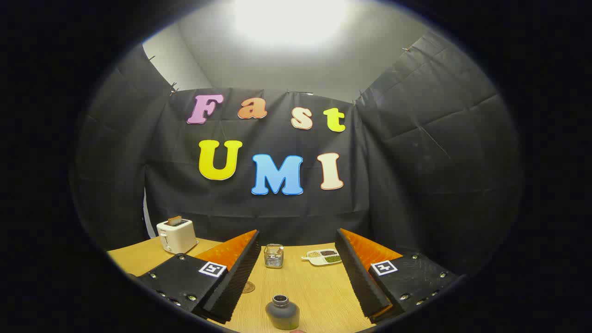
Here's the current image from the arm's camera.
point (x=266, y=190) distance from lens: 92.1 cm.
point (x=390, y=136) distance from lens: 76.9 cm.
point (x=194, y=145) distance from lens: 91.7 cm.
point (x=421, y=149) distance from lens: 54.7 cm.
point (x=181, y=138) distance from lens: 91.0 cm.
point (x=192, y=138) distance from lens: 92.8 cm.
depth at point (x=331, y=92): 202.9 cm.
